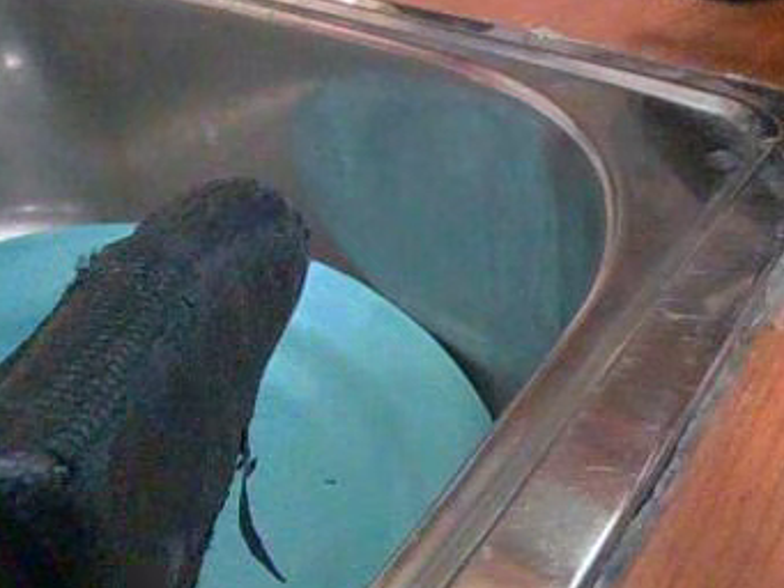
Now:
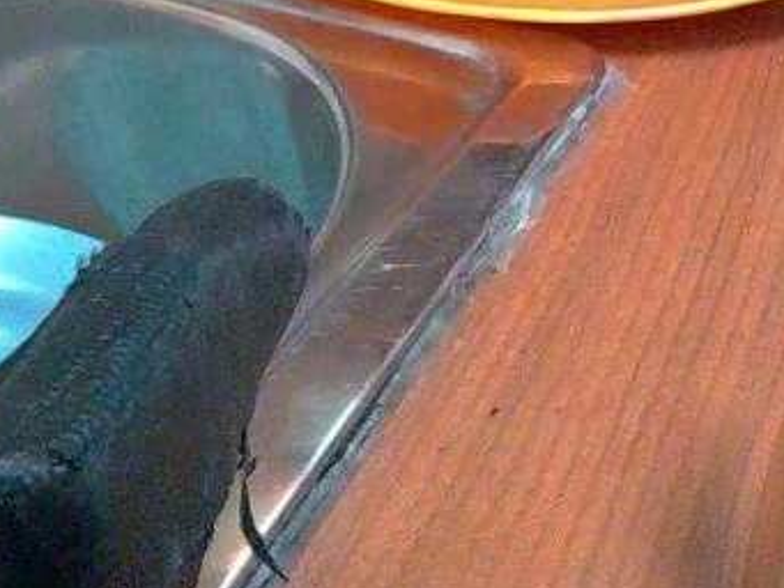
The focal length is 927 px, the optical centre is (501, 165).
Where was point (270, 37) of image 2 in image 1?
[513, 84]
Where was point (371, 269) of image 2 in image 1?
[658, 318]
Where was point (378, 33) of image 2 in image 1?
[626, 87]
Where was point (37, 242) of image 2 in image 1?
hidden
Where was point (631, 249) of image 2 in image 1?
out of view
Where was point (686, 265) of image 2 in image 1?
out of view
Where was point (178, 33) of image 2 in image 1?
[430, 78]
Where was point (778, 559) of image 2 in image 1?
out of view
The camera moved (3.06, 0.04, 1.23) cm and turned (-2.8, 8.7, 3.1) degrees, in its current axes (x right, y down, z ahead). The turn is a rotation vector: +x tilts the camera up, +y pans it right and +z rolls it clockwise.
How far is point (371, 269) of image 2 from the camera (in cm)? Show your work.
Match in image 1: (658, 318)
Lens distortion: small
With the camera's turn undone = (658, 318) rotated by (2.8, -8.7, -3.1) degrees = (522, 265)
Shift in x = 522 - 371 = 151 px
Pixels from centre = 522 - 501 = 21 px
Depth = (focal length * move right - pixels from centre * move ahead) / shift = (927 * 3.06 - 21 * 1.23) / 151 = (2836.62 - 25.83) / 151 = 2810.79 / 151 = 18.6 cm
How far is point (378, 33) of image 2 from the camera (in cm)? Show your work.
Match in image 1: (626, 87)
Lens distortion: small
With the camera's turn undone = (626, 87) rotated by (2.8, -8.7, -3.1) degrees = (479, 39)
Shift in x = 479 - 378 = 101 px
Pixels from centre = 479 - 501 = -22 px
Depth = (focal length * move right - pixels from centre * move ahead) / shift = (927 * 3.06 - (-22) * 1.23) / 101 = (2836.62 - (-27.06)) / 101 = 2863.68 / 101 = 28.4 cm
